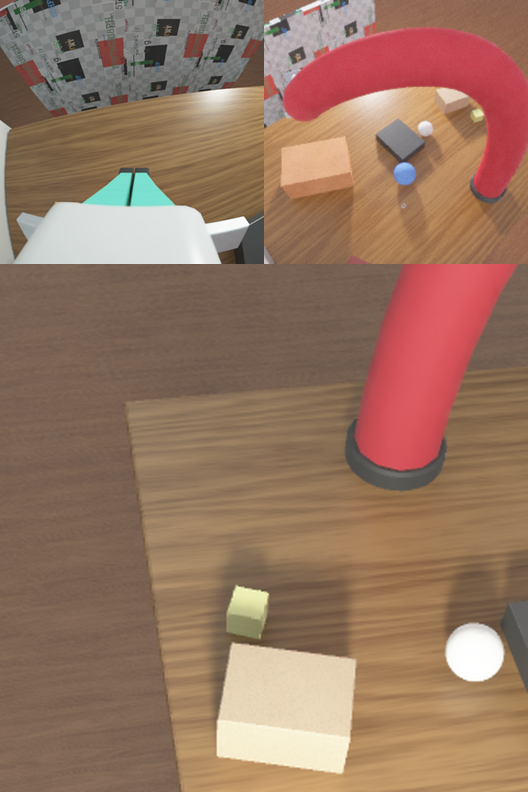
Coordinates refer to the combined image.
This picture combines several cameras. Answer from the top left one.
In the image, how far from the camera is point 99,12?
10.64 inches

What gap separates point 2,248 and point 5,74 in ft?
7.466

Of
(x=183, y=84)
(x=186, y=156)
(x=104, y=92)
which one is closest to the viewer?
(x=186, y=156)

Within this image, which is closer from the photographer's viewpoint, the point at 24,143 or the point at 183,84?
the point at 24,143

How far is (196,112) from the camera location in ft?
0.933

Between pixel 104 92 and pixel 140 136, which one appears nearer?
pixel 140 136

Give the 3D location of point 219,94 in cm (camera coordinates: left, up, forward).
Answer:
(-18.0, 7.8, 30.0)

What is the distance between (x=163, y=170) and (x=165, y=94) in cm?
41.4

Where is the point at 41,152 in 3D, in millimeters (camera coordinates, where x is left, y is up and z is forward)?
(163, -36, 263)

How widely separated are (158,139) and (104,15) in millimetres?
276

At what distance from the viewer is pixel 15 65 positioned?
0.328 metres

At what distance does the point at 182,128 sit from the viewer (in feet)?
0.893

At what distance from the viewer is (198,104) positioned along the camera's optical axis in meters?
0.291

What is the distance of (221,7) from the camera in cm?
27.3

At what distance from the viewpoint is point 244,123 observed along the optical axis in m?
0.272

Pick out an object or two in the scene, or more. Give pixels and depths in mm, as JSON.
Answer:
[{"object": "box", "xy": [261, 240], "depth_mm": 157}]

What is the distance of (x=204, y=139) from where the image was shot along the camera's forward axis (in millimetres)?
262

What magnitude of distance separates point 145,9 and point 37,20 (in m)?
0.231
